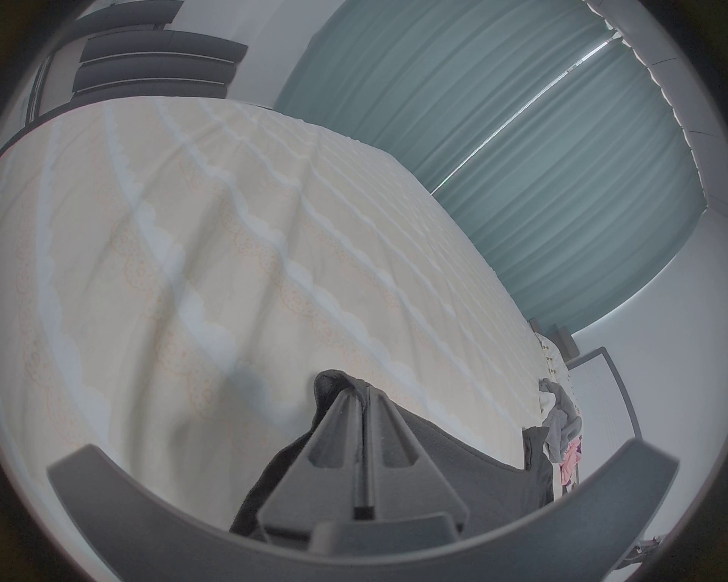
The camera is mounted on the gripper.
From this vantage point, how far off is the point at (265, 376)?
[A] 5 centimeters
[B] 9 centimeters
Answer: B
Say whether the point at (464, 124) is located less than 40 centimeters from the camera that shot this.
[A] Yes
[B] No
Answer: B
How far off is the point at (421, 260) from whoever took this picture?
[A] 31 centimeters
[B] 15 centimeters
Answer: A
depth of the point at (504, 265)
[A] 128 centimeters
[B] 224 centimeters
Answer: A
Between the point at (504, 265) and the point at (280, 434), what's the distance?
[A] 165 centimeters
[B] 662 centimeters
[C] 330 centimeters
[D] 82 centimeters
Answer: A
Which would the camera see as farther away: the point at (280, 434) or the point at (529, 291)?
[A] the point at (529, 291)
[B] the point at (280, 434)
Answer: A
